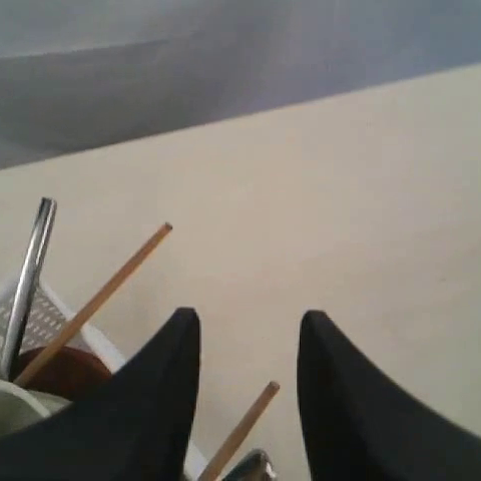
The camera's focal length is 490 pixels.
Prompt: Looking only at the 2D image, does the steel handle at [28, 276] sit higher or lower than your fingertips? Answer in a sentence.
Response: The steel handle at [28, 276] is higher in the 2D image.

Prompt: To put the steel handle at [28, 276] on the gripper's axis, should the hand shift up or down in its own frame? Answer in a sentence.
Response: It's down in the gripper's frame.

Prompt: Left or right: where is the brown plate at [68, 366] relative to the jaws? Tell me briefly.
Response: Left, no doubt.

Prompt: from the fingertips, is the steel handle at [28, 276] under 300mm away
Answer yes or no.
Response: Yes.

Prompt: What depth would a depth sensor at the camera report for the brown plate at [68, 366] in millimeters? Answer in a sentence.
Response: It's 283mm away.

